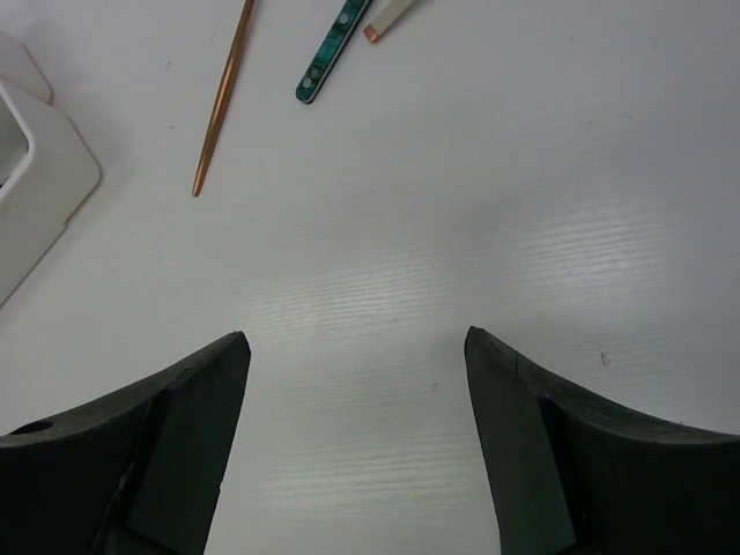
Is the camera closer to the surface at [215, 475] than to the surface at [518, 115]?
yep
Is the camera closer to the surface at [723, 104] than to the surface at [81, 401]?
yep
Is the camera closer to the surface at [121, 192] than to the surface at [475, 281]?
nope
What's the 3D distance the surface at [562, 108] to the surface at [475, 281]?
Taking depth into account, the surface at [562, 108] and the surface at [475, 281] are 10.7 cm apart.
